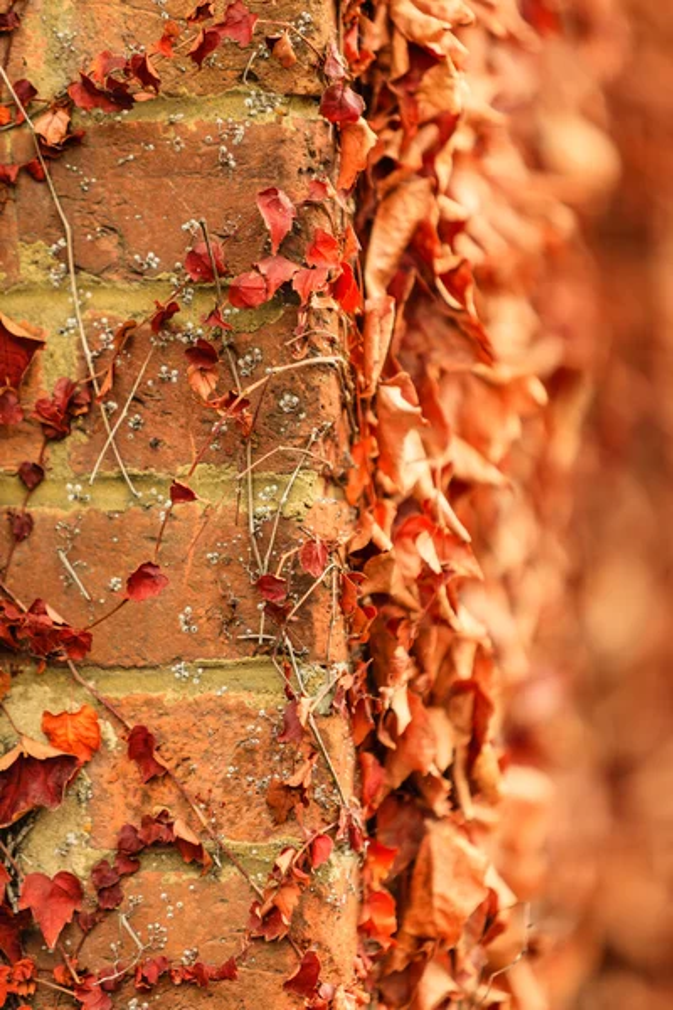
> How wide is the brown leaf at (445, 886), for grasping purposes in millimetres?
It measures about 32 mm.
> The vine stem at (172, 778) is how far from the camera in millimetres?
Around 636 mm.
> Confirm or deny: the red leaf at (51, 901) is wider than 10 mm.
yes
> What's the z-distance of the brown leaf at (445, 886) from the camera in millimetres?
Its depth is about 694 mm.
